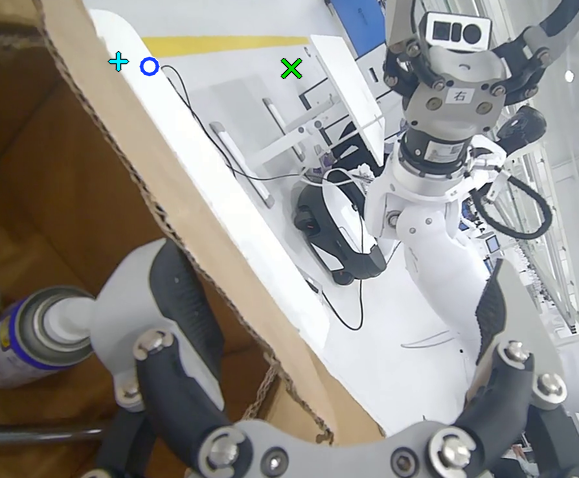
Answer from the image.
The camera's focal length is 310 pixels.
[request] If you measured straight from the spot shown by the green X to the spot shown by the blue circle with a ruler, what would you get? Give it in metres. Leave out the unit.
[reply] 2.86
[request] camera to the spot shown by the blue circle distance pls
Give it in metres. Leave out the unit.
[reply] 0.48
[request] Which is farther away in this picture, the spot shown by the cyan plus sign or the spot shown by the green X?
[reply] spot shown by the green X
